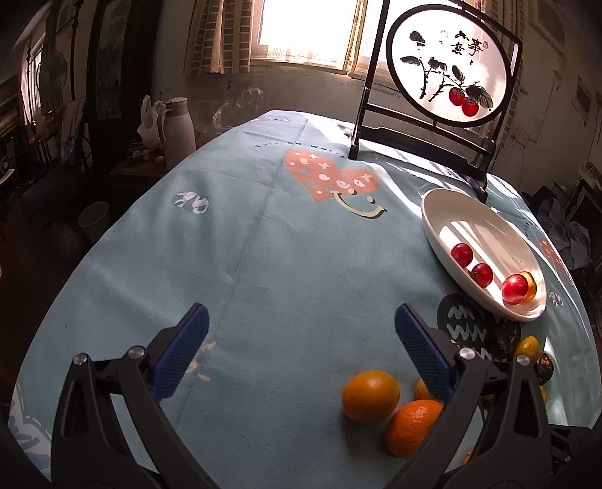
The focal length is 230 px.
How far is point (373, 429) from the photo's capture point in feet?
0.379

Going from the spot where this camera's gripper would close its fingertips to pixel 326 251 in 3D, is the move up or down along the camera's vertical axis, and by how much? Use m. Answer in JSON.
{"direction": "up", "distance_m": 0.022}

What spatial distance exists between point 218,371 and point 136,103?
4.682ft

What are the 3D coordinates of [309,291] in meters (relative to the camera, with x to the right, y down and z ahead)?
(0.007, 0.046, 0.196)

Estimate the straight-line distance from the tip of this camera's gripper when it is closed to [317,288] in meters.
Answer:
0.071

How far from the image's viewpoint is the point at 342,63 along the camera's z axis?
0.811m

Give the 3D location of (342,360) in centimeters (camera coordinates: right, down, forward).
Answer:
(3.2, 9.2, 15.5)

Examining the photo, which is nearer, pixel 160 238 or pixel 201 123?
pixel 160 238

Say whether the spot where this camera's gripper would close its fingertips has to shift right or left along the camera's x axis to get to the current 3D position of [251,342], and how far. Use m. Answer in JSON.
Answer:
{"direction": "left", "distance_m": 0.037}

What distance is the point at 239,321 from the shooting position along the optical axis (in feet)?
0.548

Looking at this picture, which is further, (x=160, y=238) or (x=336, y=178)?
(x=336, y=178)

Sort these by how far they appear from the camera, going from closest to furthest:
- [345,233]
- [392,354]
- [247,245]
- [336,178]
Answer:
[392,354] < [247,245] < [345,233] < [336,178]

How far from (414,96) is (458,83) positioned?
117 millimetres

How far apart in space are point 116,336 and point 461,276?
32.0 cm

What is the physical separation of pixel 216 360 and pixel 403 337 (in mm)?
125

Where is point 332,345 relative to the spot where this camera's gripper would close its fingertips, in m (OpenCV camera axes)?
(0.025, 0.047, 0.033)

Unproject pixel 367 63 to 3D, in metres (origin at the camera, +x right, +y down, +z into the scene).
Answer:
(0.298, -0.795, 0.794)

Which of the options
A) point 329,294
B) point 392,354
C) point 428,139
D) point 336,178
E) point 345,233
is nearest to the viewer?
point 392,354

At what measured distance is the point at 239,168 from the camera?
1.011 feet

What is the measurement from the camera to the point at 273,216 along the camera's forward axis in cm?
25.3

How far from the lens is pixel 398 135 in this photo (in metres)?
0.457

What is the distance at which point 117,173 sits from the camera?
804 millimetres

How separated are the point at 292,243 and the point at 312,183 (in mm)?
119

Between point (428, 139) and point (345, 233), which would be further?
point (428, 139)

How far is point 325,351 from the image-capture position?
15.9cm

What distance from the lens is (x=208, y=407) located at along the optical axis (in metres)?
0.114

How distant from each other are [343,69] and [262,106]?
420 millimetres
